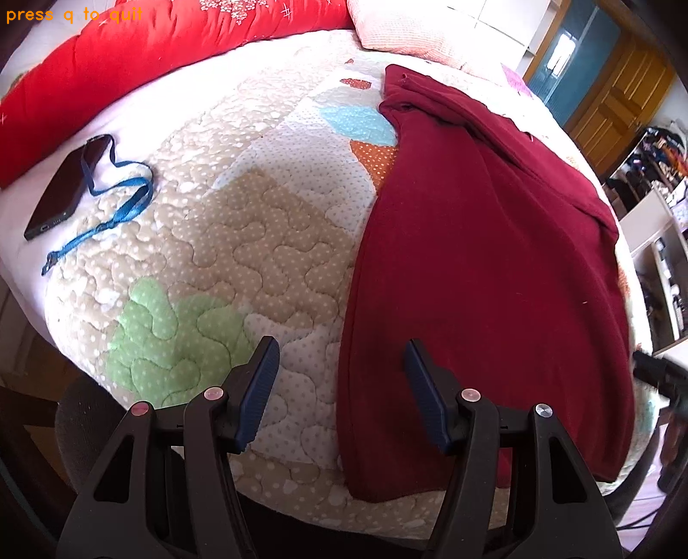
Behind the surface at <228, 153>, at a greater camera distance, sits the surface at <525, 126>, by 0.186 m.
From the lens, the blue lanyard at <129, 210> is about 0.125 m away.
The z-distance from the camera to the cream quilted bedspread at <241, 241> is 0.149 m.
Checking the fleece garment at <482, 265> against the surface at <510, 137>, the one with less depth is the fleece garment at <482, 265>.
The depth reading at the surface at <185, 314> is 0.118 m.
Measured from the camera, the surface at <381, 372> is 0.124 m away.
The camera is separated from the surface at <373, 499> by 0.094 m.
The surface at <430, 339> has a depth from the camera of 0.134 m.
